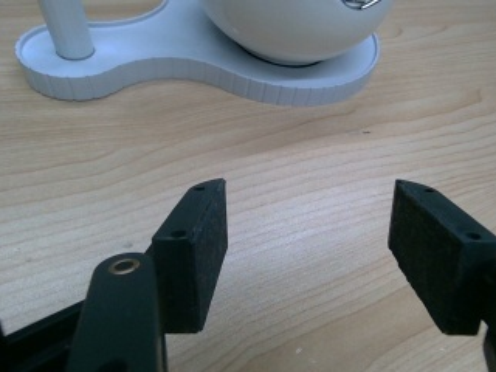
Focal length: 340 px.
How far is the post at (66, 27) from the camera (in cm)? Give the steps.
Real span ≈ 2.0 cm
Edges: (50, 33), (87, 21)
Span in the image = √((87 − 50)² + (33 − 21)²) = 39 px
Depth = focal length × real span / span in the image = 340 × 2.0 / 39 = 17.4 cm
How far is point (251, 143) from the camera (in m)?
0.200
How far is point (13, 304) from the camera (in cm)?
12.7
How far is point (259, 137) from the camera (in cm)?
20.4
